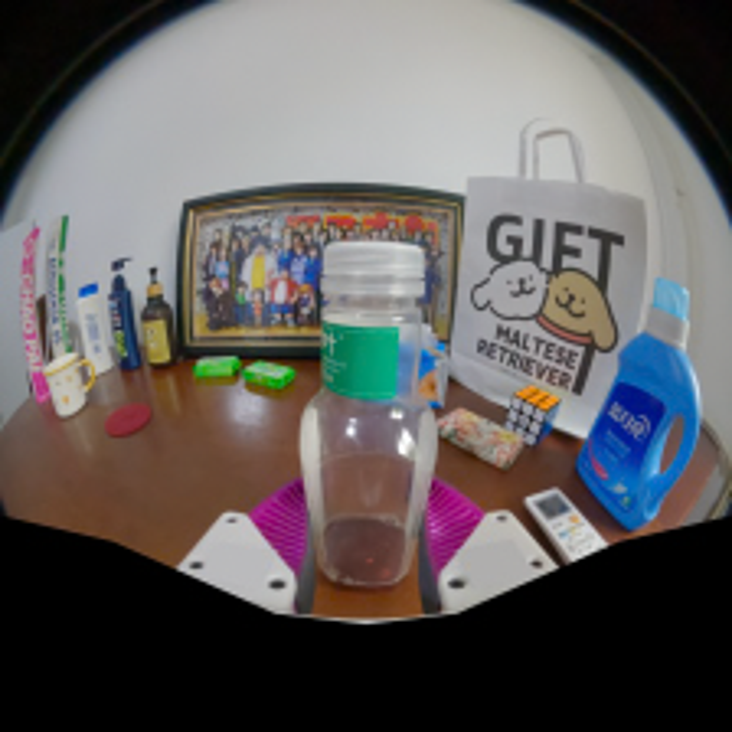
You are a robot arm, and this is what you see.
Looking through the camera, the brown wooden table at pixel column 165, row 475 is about 9 inches away.
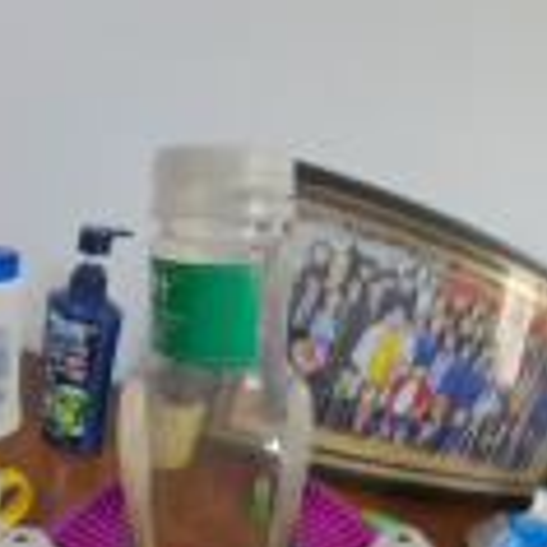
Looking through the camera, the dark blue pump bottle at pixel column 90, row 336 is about 13 inches away.
